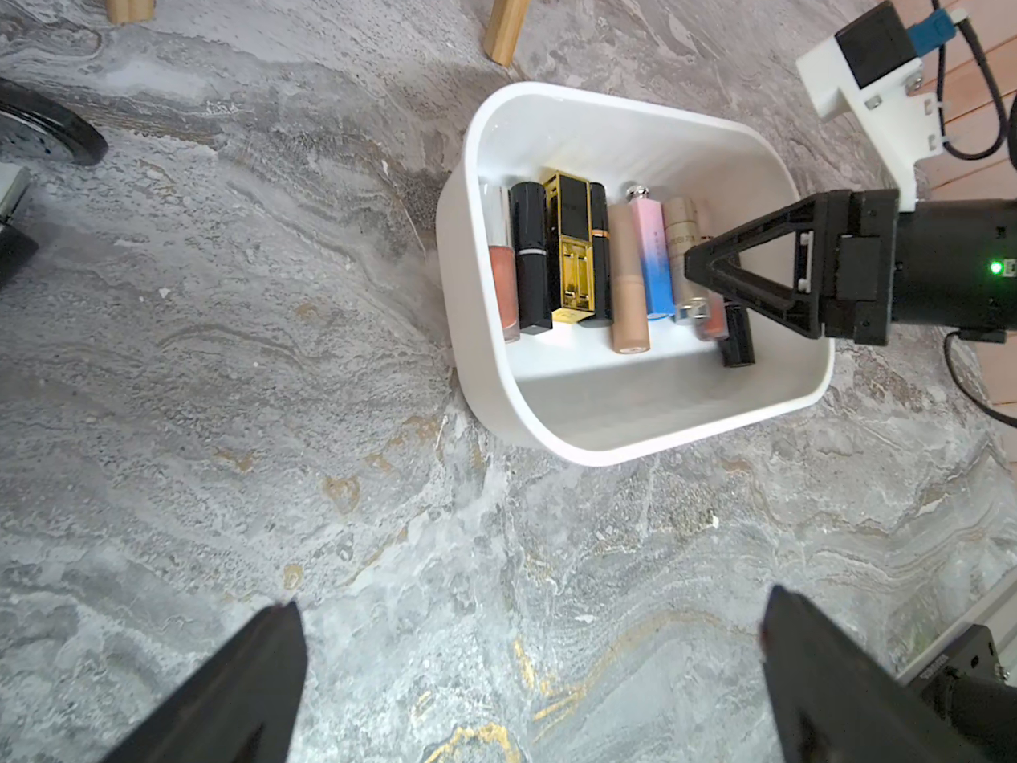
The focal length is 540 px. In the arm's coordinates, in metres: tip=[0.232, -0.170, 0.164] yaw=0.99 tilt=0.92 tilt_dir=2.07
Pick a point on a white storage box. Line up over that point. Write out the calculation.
White storage box: pixel (581, 401)
Going straight down, the gripper lands at: (334, 552)
Error right in the image ≈ 0.124 m
Error up in the image ≈ 0.066 m
Image right, in the arm's axes = (cos(yaw), sin(yaw)) = (cos(0.99), sin(0.99)) = (0.549, 0.836)
Image up, in the arm's axes = (-sin(yaw), cos(yaw)) = (-0.836, 0.549)
Move = error right × image right + error up × image up = 0.124 × (0.549, 0.836) + 0.066 × (-0.836, 0.549) = (0.013, 0.140) m
Target = tip + move = (0.232, -0.170) + (0.013, 0.140) = (0.245, -0.030) m
Length of the move = √(0.013² + 0.140²) = 0.141 m
Lined up before moving (within 0.02 m)? 0.141 ≥ 0.02, so no
